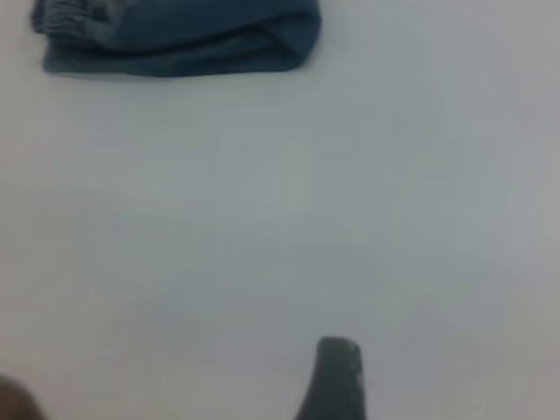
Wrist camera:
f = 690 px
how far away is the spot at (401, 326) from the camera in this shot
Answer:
The image puts the spot at (401, 326) at a depth of 0.474 metres.
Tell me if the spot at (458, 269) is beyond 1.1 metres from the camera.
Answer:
Nope
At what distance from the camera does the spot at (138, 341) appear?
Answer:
The distance from the camera to the spot at (138, 341) is 0.479 metres.
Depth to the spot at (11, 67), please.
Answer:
In this image, the depth of the spot at (11, 67) is roughly 0.632 metres.
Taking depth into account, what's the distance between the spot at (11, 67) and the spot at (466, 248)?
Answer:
The distance from the spot at (11, 67) to the spot at (466, 248) is 0.430 metres.
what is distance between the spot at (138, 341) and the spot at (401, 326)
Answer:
In the real scene, the spot at (138, 341) and the spot at (401, 326) are separated by 0.181 metres, point to point.
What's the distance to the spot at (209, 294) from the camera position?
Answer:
Looking through the camera, the spot at (209, 294) is about 0.495 metres away.
